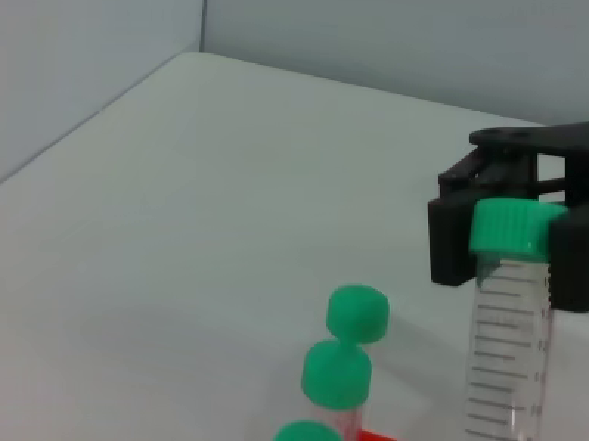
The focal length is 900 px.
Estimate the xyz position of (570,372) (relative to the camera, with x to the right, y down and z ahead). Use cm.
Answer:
(14.5, 8.0, 48.2)

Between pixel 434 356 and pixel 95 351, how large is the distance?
175 millimetres

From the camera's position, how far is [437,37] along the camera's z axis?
78.1 centimetres

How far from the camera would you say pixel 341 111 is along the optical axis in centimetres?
74.8

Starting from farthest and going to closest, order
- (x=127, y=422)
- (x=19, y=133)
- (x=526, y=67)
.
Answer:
1. (x=526, y=67)
2. (x=19, y=133)
3. (x=127, y=422)

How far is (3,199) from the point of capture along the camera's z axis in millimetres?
553

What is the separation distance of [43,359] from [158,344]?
56 mm

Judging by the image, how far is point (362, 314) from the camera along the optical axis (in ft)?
0.98

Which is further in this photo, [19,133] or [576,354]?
[19,133]

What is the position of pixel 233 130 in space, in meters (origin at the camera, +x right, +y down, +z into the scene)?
(-0.047, -0.069, 0.687)

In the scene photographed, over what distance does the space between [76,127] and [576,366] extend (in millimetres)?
377

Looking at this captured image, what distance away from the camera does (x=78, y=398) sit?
1.356ft

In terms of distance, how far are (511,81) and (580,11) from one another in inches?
3.20

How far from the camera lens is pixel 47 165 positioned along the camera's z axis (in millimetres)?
598

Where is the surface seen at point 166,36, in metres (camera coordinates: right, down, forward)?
(-0.110, -0.158, 0.763)

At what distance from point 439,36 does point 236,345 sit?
42.0 centimetres

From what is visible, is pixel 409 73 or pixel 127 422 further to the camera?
pixel 409 73

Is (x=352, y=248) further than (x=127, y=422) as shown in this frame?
Yes

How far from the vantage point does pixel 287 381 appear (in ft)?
1.46

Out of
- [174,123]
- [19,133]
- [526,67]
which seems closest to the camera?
[19,133]

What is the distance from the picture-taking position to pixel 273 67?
835 millimetres

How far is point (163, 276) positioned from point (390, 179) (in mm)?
213

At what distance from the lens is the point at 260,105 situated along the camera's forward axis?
737mm
